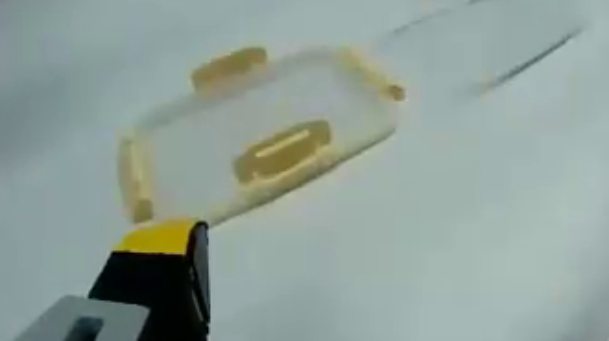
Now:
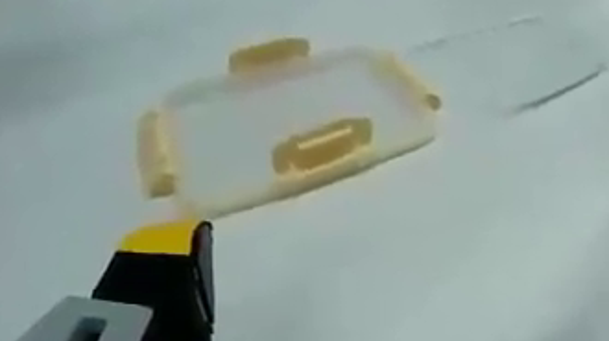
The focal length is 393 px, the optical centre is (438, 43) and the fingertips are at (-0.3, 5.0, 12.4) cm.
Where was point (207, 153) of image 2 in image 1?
[179, 172]
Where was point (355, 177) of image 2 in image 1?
[324, 177]
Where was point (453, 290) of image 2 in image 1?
[429, 282]
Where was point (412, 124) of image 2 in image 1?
[374, 118]
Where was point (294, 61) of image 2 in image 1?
[254, 70]
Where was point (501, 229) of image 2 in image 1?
[474, 215]
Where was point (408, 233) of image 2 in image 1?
[378, 227]
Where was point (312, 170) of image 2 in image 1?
[277, 176]
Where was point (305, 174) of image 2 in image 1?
[271, 181]
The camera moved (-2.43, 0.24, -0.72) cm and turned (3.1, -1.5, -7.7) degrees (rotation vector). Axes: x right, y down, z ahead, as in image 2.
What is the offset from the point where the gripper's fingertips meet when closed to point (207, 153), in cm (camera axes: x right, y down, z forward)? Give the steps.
In image 1: (179, 172)
Lens distortion: too large to triangulate
Depth ≈ 20.5 cm
Right of the camera ≈ -14.2 cm
Down from the camera ≈ 6.8 cm
From the fingertips = (right, down, depth) − fingertips = (-14.2, 6.8, 20.5) − (-0.3, 5.0, 12.4) = (-13.9, 1.8, 8.1) cm
Would the fingertips close on that exact spot? no
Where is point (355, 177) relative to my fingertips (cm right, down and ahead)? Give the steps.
In image 1: (324, 177)
Lens distortion: too large to triangulate
Depth ≈ 21.7 cm
Right of the camera ≈ -4.9 cm
Down from the camera ≈ 7.9 cm
From the fingertips = (right, down, depth) − fingertips = (-4.9, 7.9, 21.7) − (-0.3, 5.0, 12.4) = (-4.6, 2.9, 9.3) cm
Would the fingertips close on that exact spot? no
